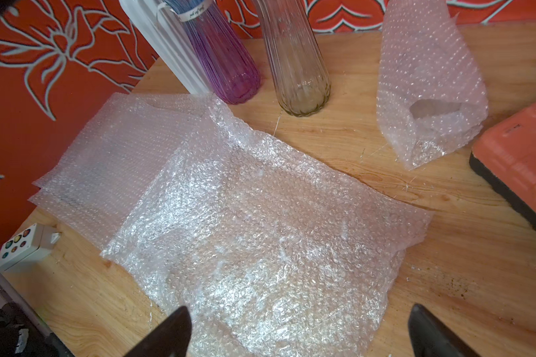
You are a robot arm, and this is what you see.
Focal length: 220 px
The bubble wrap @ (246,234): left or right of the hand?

Left, judging by the image.

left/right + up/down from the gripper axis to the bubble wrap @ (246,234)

You'd move 8.7 centimeters left and 12.3 centimeters down.

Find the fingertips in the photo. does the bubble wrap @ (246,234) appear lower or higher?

The bubble wrap @ (246,234) is higher in the photo.

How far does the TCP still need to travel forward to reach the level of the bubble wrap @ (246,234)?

Roughly 21.8 centimeters.

